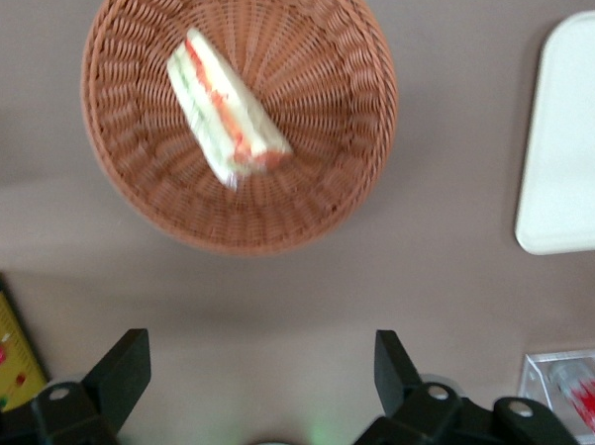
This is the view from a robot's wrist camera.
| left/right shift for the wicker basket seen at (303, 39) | right by 23 mm |
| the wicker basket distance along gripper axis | 240 mm |
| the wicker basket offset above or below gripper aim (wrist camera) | up by 183 mm |
